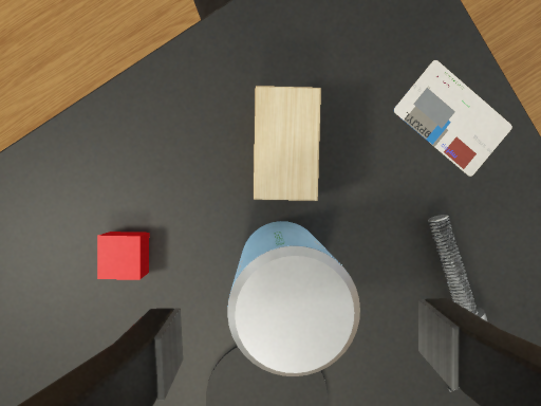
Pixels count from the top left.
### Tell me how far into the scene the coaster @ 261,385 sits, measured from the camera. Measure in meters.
Approximately 0.294 m

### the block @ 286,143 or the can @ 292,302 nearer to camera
The can

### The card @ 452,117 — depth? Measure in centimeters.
Approximately 28.8 cm

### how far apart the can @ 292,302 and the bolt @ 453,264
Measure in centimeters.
Approximately 17.2 cm

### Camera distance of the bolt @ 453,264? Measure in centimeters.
Approximately 27.7 cm

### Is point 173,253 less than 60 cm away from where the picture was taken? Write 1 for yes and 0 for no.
1

